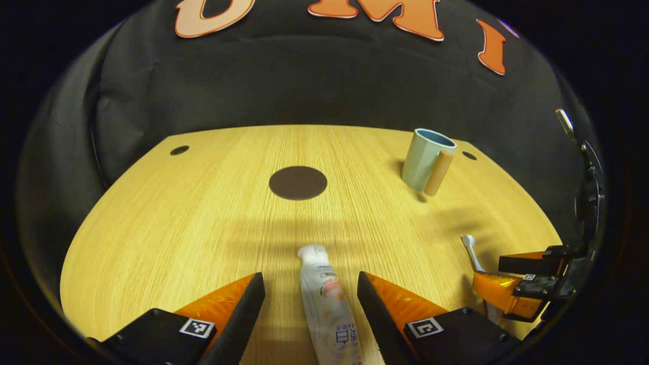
| point (x=198, y=193) or point (x=184, y=255) farther away | point (x=198, y=193) |
| measured depth of point (x=269, y=313) | 14 cm |
| sensor-to-point (x=432, y=109) distance | 56 cm |
